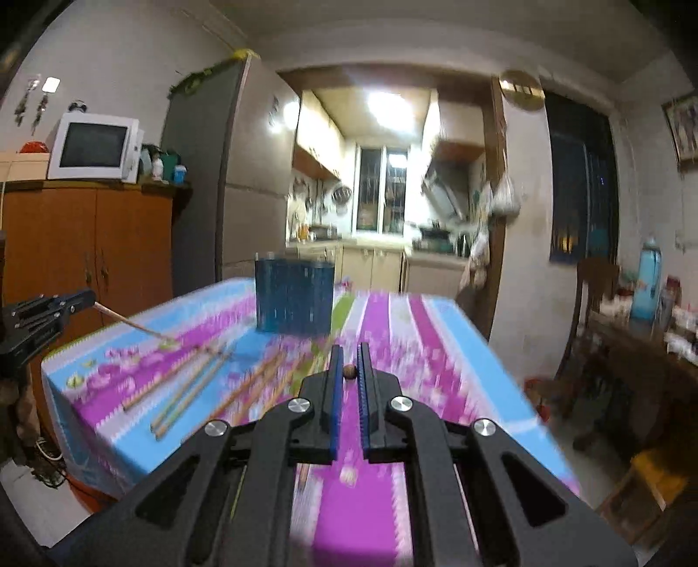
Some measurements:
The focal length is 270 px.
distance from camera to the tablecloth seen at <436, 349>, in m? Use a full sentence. In this image, the depth of the tablecloth seen at <436, 349> is roughly 0.467 m.
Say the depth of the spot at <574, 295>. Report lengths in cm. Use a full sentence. The spot at <574, 295> lies at roughly 137.9 cm from the camera.
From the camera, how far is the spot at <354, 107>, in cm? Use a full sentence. Measured from the camera, the spot at <354, 107> is 248.7 cm away.
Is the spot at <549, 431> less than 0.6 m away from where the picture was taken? no
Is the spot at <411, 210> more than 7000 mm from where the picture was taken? no
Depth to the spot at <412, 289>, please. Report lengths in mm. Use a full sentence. From the viewpoint of this photo, the spot at <412, 289> is 1849 mm away.
